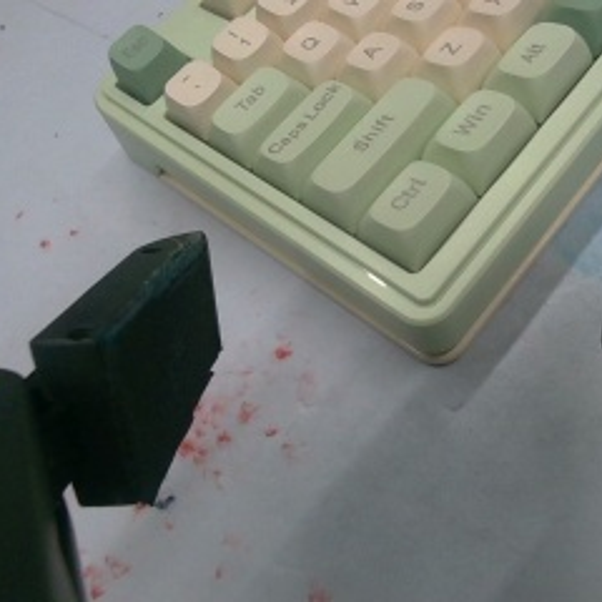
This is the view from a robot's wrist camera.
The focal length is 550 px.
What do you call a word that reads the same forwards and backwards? A word that reads the same in both directions is called a palindrome.
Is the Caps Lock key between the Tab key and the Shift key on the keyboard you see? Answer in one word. Yes
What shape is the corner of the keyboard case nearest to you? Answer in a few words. A rounded corner.
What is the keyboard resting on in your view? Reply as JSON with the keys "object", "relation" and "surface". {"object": "keyboard", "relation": "on", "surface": "white surface with red marks"}
